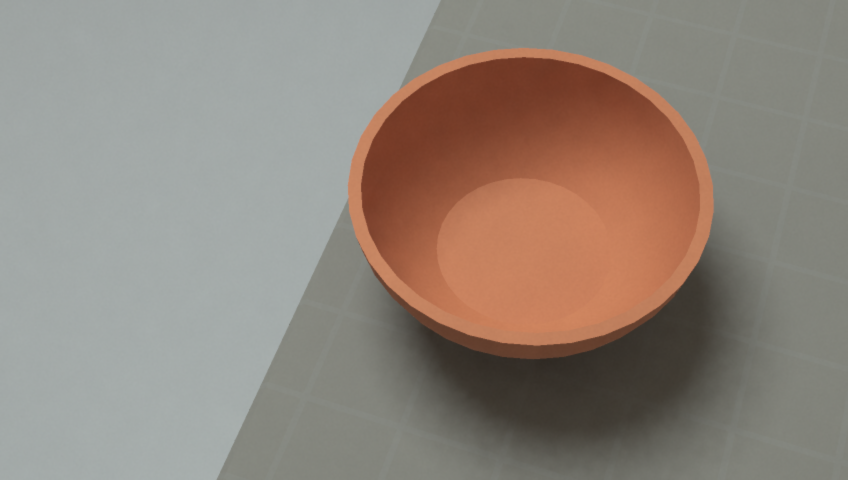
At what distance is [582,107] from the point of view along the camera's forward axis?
0.31 m

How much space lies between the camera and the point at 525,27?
1.150ft

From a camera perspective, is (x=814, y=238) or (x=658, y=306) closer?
(x=658, y=306)

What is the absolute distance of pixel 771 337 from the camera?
29.5 centimetres

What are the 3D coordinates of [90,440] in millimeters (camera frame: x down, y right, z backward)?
(205, -340, -1266)

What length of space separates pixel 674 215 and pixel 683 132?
20 millimetres

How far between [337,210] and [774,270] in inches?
44.44

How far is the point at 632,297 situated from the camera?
0.29m

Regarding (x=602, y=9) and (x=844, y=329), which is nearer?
(x=844, y=329)

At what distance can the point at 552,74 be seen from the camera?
30.7 cm

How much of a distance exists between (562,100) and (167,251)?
1.13 m

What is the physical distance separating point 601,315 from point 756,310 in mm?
40

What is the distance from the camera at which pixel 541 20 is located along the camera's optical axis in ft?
1.16

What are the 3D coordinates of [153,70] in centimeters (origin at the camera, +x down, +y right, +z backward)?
(-21.0, -33.5, -153.9)

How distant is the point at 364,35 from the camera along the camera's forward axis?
1.56 metres

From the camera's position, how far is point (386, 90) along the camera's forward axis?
1515 millimetres

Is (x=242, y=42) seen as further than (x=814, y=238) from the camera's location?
Yes
